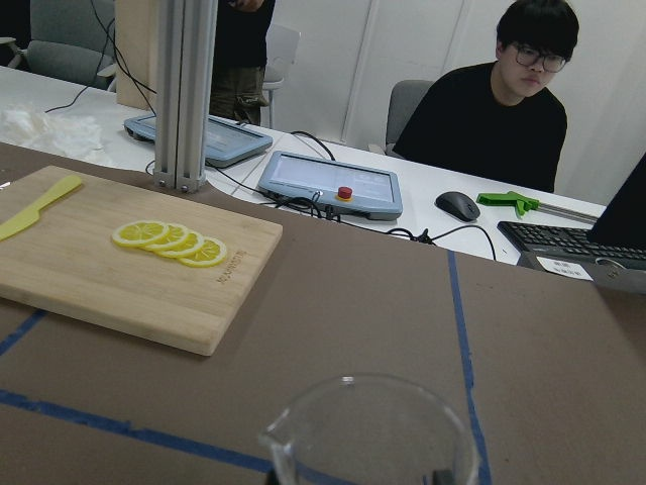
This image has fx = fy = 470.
The scene depth at the operator at pixel (505, 112) is 1.368 metres.
The scene depth at the spot at (461, 186) is 1.208 metres.
The scene depth at the spot at (487, 152) is 1.402 metres.
The scene depth at the spot at (282, 364) is 0.420 metres.
The scene depth at the spot at (455, 83) is 1.392 metres.
The scene depth at the spot at (354, 432) is 0.233 metres.
